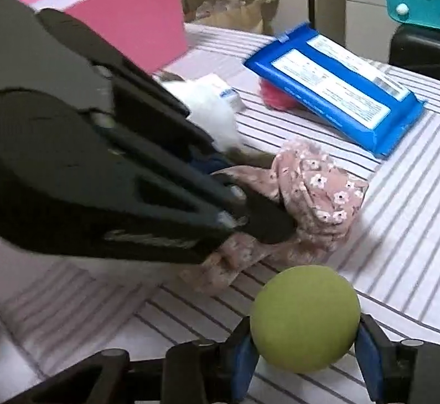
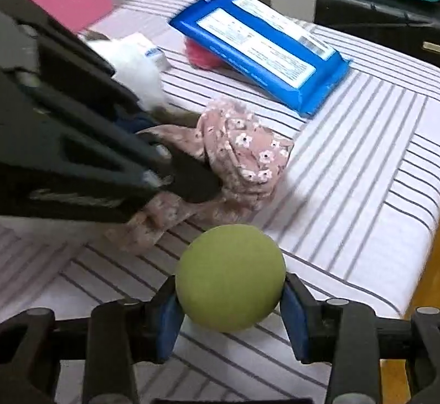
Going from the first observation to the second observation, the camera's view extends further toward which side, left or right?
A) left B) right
B
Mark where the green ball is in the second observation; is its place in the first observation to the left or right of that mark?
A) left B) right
B
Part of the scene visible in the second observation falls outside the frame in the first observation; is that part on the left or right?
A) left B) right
B
